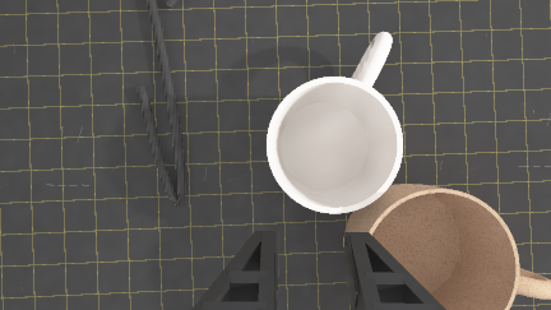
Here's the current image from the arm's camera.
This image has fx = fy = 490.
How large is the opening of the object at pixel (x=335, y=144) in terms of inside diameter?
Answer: 67 mm
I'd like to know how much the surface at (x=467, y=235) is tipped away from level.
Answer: 87°
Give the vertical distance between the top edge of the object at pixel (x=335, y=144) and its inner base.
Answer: 56 mm
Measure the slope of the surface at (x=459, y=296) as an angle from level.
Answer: 88°
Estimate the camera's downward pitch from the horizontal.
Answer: 89°
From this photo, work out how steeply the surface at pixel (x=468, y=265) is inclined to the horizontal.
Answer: 87°
